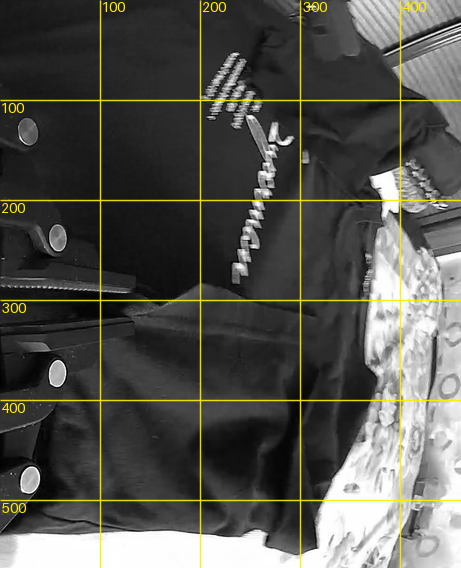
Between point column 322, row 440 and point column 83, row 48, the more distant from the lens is point column 322, row 440.
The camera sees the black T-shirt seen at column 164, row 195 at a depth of 17.8 cm.
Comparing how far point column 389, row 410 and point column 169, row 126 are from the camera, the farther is point column 389, row 410.
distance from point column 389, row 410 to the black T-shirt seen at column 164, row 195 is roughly 98.1 cm
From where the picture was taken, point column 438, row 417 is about 156.4 cm away.
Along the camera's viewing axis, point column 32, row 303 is 11.8 cm out.
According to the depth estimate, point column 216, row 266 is 19.3 cm from the camera.
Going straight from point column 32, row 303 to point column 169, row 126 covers 13.4 cm.
